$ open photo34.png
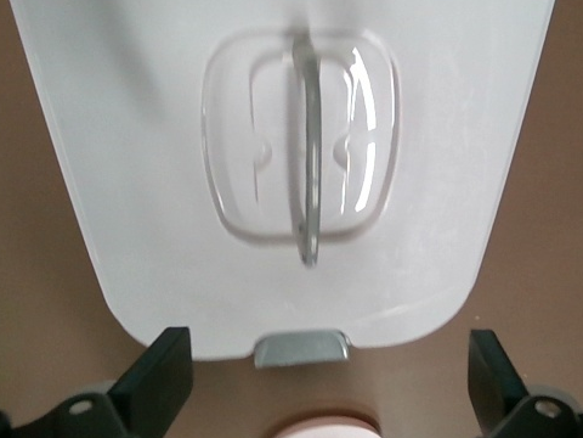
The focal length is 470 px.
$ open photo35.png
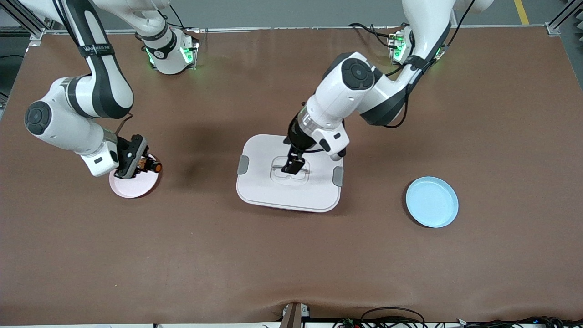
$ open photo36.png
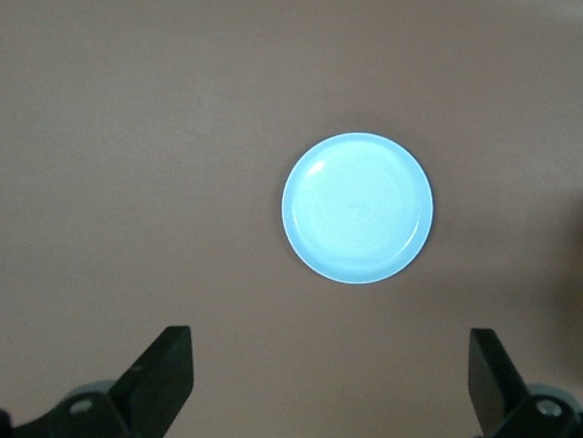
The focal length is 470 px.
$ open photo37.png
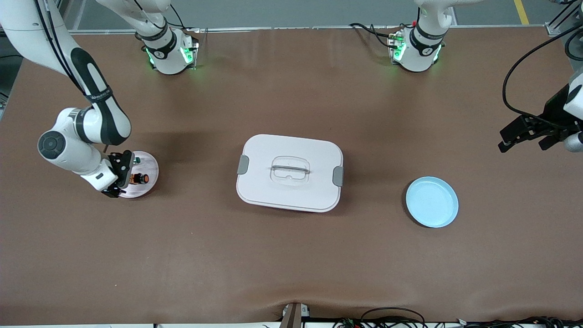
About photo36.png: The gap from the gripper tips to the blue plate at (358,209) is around 43.0 cm.
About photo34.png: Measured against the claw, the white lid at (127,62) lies left.
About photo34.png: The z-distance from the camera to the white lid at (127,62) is 20.3 cm.
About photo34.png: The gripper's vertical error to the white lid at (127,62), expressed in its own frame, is 10.8 cm up.
